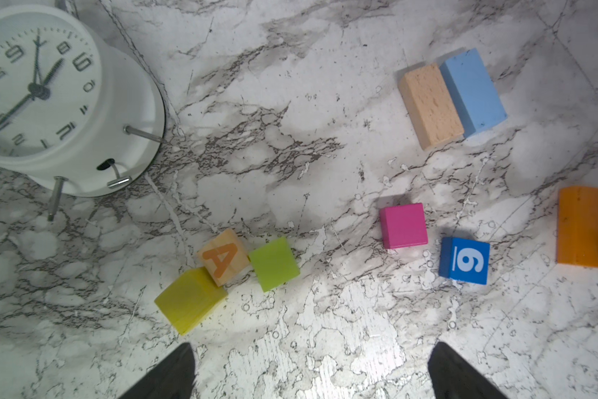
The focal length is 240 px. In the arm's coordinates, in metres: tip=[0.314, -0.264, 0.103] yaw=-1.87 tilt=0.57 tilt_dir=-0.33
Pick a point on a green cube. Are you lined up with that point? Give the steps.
Green cube: pixel (272, 259)
Going straight down, the gripper lands at: (304, 301)
Error right in the picture ≈ -0.024 m
Error up in the picture ≈ 0.031 m
Picture right, in the arm's axes = (cos(yaw), sin(yaw)) = (cos(-1.87), sin(-1.87)) = (-0.295, -0.956)
Picture up, in the arm's axes = (-sin(yaw), cos(yaw)) = (0.956, -0.295)
Move = error right × picture right + error up × picture up = -0.024 × (-0.295, -0.956) + 0.031 × (0.956, -0.295) = (0.037, 0.014) m
Target = tip + move = (0.314, -0.264) + (0.037, 0.014) = (0.351, -0.250) m
Distance to move = √(0.037² + 0.014²) = 0.040 m
Lined up (within 0.02 m)? 0.040 ≥ 0.02, so no
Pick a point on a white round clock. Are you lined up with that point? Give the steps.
White round clock: pixel (51, 92)
Going straight down, the gripper lands at: (304, 301)
Error right in the picture ≈ -0.170 m
Error up in the picture ≈ 0.136 m
Picture right, in the arm's axes = (cos(yaw), sin(yaw)) = (cos(-1.87), sin(-1.87)) = (-0.295, -0.956)
Picture up, in the arm's axes = (-sin(yaw), cos(yaw)) = (0.956, -0.295)
Move = error right × picture right + error up × picture up = -0.170 × (-0.295, -0.956) + 0.136 × (0.956, -0.295) = (0.180, 0.122) m
Target = tip + move = (0.314, -0.264) + (0.180, 0.122) = (0.494, -0.142) m
Distance to move = √(0.180² + 0.122²) = 0.217 m
Lined up (within 0.02 m)? 0.217 ≥ 0.02, so no
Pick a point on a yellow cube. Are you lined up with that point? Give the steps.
Yellow cube: pixel (188, 300)
Going straight down, the gripper lands at: (304, 301)
Error right in the picture ≈ -0.080 m
Error up in the picture ≈ 0.007 m
Picture right, in the arm's axes = (cos(yaw), sin(yaw)) = (cos(-1.87), sin(-1.87)) = (-0.295, -0.956)
Picture up, in the arm's axes = (-sin(yaw), cos(yaw)) = (0.956, -0.295)
Move = error right × picture right + error up × picture up = -0.080 × (-0.295, -0.956) + 0.007 × (0.956, -0.295) = (0.030, 0.074) m
Target = tip + move = (0.314, -0.264) + (0.030, 0.074) = (0.344, -0.190) m
Distance to move = √(0.030² + 0.074²) = 0.080 m
Lined up (within 0.02 m)? 0.080 ≥ 0.02, so no
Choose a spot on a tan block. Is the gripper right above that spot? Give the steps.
Tan block: pixel (435, 119)
Going straight down, the gripper lands at: (304, 301)
Error right in the picture ≈ 0.102 m
Error up in the picture ≈ 0.133 m
Picture right, in the arm's axes = (cos(yaw), sin(yaw)) = (cos(-1.87), sin(-1.87)) = (-0.295, -0.956)
Picture up, in the arm's axes = (-sin(yaw), cos(yaw)) = (0.956, -0.295)
Move = error right × picture right + error up × picture up = 0.102 × (-0.295, -0.956) + 0.133 × (0.956, -0.295) = (0.097, -0.137) m
Target = tip + move = (0.314, -0.264) + (0.097, -0.137) = (0.411, -0.401) m
Distance to move = √(0.097² + (-0.137)²) = 0.168 m
Lined up (within 0.02 m)? 0.168 ≥ 0.02, so no
